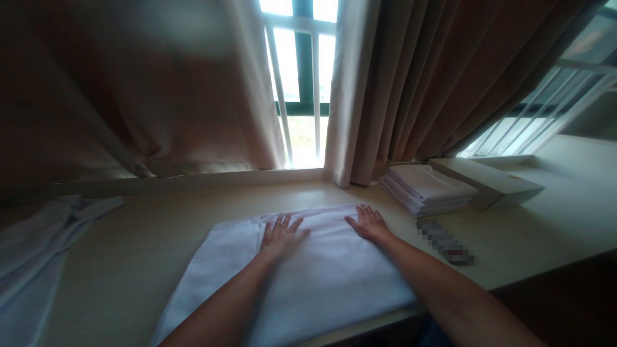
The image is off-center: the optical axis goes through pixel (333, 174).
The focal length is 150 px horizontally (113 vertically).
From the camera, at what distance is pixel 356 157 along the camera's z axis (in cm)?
59.0

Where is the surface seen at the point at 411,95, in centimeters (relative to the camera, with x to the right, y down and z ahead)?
(27.3, -37.0, 53.8)

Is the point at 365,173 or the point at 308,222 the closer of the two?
the point at 308,222

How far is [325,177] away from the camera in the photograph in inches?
28.72

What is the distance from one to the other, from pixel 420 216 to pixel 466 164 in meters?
0.505

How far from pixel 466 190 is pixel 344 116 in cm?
50.7

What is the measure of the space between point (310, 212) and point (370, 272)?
27.8 cm

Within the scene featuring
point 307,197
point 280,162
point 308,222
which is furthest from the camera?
point 307,197

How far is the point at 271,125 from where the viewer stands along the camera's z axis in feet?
1.884

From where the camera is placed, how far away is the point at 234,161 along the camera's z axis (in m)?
0.653

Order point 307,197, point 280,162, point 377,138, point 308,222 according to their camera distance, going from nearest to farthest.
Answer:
point 308,222 < point 377,138 < point 280,162 < point 307,197

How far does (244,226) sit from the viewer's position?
0.464 m

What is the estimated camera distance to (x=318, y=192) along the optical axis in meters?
0.799

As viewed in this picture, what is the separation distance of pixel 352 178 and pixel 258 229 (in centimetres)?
41.0

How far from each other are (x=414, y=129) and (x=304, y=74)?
55.8 centimetres

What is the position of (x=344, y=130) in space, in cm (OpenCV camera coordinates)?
(3.7, -20.8, 54.0)

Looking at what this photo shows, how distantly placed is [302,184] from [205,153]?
42.9 cm

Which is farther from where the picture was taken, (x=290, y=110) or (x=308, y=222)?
(x=290, y=110)

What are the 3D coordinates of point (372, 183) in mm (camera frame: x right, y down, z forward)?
(181, 54, 721)

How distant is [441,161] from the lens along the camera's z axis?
0.784 meters

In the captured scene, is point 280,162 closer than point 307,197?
Yes

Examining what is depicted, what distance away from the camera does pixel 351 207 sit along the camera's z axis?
1.887 ft

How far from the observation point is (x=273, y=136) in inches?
23.72
